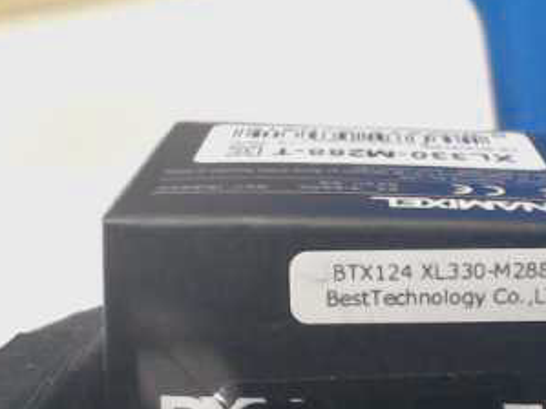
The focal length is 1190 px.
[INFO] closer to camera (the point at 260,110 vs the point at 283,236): point at 283,236
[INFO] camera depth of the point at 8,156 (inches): 15.8
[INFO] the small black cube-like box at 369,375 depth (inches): 4.9
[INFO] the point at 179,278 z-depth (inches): 4.8
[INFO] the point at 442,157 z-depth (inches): 5.8
